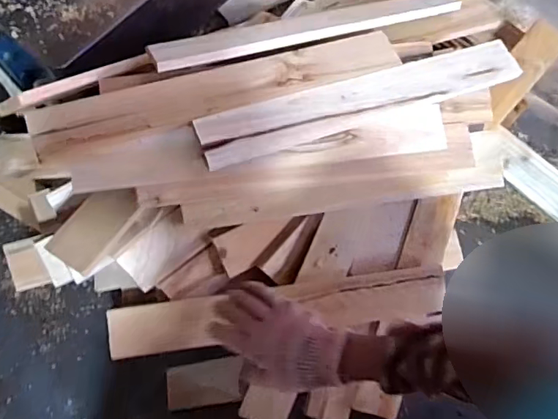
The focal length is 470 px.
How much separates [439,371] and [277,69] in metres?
0.42

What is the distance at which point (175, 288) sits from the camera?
0.67 metres

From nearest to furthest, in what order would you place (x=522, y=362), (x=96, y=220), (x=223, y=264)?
(x=96, y=220) < (x=223, y=264) < (x=522, y=362)

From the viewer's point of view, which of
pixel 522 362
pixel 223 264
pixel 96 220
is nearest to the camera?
pixel 96 220

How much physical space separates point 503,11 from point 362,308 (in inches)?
28.22

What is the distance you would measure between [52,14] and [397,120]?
0.50m

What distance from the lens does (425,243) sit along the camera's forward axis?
2.392 ft

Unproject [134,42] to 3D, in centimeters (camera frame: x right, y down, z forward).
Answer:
(-21.1, -24.4, 68.3)

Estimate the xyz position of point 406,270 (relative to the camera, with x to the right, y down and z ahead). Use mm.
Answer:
(190, 91, 701)

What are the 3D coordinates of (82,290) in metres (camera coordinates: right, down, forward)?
(-0.326, 0.134, 0.777)

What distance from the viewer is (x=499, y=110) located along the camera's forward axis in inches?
30.82

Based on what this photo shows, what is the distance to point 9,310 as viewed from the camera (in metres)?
0.77

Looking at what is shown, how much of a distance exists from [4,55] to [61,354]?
1.544 feet

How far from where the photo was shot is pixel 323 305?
0.69 m

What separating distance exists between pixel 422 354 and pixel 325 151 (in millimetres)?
282

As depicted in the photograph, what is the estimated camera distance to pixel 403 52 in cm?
70.4

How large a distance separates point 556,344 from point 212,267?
58.6 cm

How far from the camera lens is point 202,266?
0.68 metres

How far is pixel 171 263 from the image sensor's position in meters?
0.66

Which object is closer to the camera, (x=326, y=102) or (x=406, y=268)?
(x=326, y=102)

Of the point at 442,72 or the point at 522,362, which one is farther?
the point at 522,362

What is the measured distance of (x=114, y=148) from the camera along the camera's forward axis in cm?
56.4
